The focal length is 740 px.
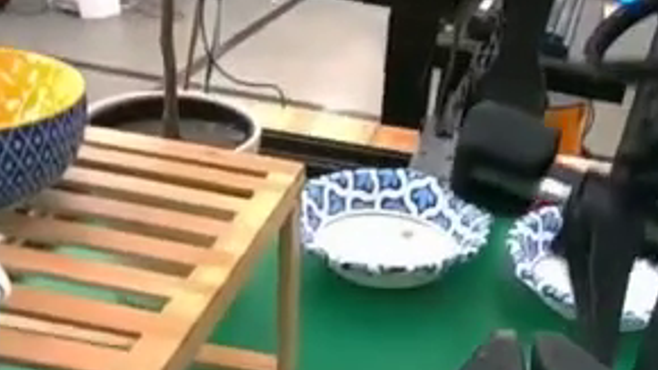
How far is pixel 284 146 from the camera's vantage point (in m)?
0.855

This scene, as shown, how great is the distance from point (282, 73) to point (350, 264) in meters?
2.836

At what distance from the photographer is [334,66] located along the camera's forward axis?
347.0 centimetres

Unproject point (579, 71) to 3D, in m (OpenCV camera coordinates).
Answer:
(0.380, -0.173, 1.081)

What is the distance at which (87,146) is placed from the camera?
0.462 metres

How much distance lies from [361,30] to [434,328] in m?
3.530

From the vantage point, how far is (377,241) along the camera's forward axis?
69.4 cm

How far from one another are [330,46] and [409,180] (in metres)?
3.064

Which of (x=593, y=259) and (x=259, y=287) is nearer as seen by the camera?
(x=593, y=259)

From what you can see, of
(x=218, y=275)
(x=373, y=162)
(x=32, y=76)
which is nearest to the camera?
(x=218, y=275)

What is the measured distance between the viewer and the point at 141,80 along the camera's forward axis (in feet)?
10.637

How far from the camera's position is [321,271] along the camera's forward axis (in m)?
0.653

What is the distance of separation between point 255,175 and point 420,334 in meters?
0.214

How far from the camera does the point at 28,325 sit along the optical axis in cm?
32.3

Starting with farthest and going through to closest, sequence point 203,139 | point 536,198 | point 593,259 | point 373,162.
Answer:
1. point 373,162
2. point 203,139
3. point 536,198
4. point 593,259

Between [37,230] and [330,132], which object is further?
[330,132]

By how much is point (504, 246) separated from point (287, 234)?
0.300 m

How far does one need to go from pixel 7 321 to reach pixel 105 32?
3560 millimetres

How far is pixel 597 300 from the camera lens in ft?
0.891

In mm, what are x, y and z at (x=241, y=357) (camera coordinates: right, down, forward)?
(-60, 124, 538)

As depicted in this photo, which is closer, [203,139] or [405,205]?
[203,139]

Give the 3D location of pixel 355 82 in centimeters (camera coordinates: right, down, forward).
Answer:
(12.9, -44.6, 330.9)

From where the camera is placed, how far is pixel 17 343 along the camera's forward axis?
30.7 cm
